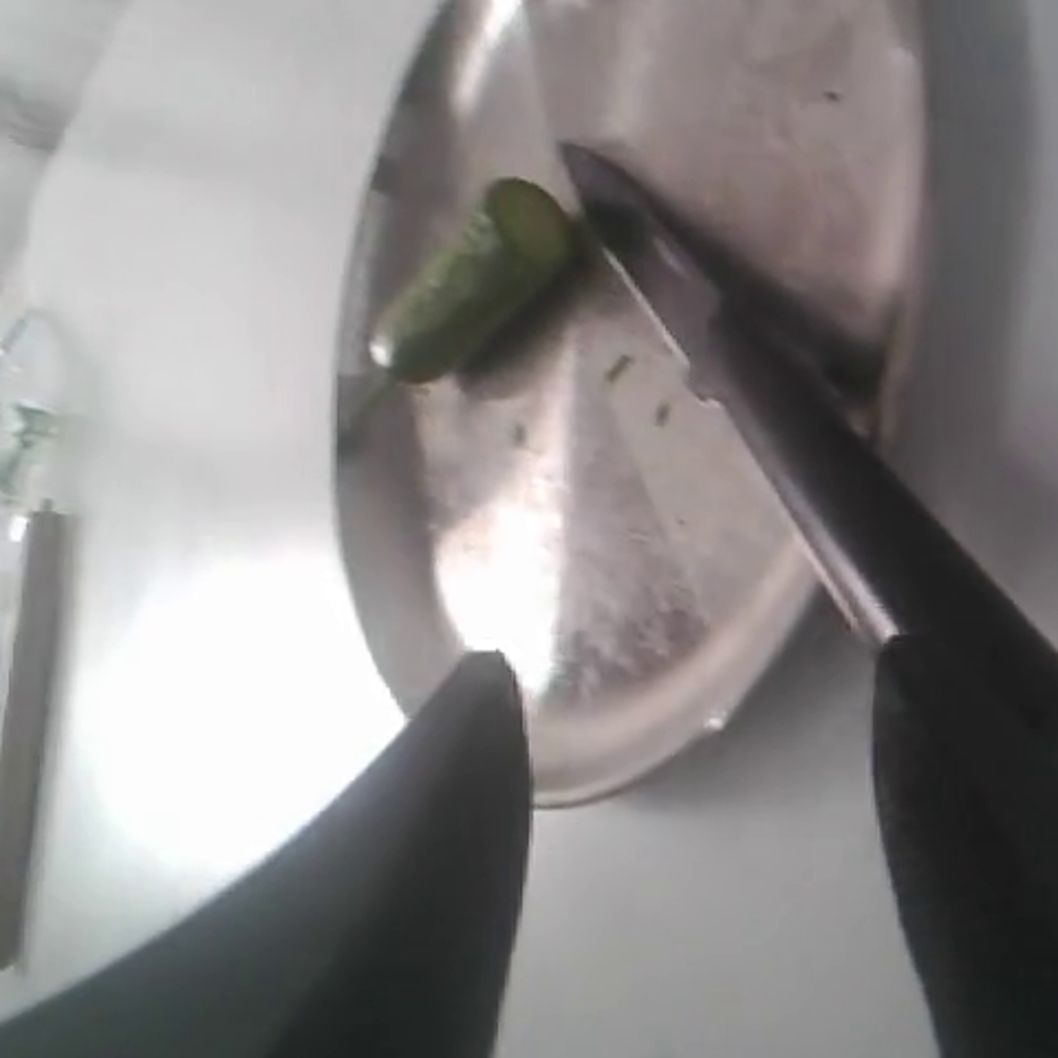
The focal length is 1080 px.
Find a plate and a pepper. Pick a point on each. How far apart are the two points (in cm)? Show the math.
Plate: at (607, 574), depth ≈ 28.4 cm
Pepper: at (472, 276), depth ≈ 30.3 cm
Difference in the image plane ≈ 9.0 cm
Depth difference = 30.3 - 28.4 = 1.9 cm
Total distance = sqrt(difference in the image plane^2 + depth difference^2) = sqrt(9.0^2 + 1.9^2) = 9.2 cm
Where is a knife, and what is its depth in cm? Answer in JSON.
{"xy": [849, 499], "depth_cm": 16.8}
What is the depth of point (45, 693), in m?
0.726
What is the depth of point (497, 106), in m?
0.355
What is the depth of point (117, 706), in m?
0.614
